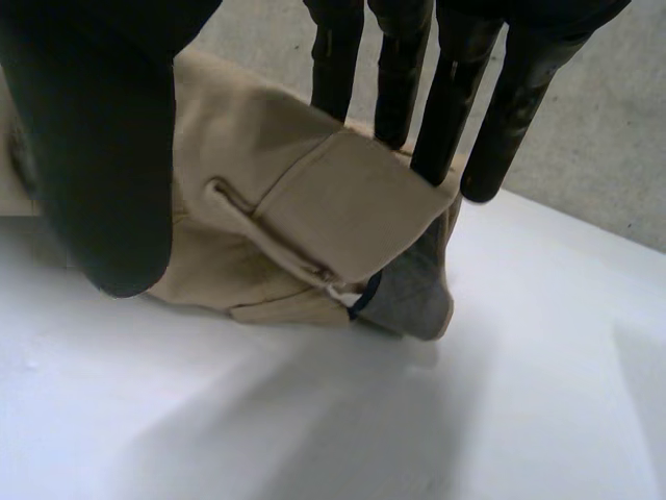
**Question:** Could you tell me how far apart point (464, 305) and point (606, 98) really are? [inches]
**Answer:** distance from point (464, 305) to point (606, 98) is roughly 17.3 inches

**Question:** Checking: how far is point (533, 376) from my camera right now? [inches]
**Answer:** Judging by eye, point (533, 376) is 9.1 inches from the camera.

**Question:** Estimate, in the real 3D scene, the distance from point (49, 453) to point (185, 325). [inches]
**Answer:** Going straight from point (49, 453) to point (185, 325) covers 2.9 inches.

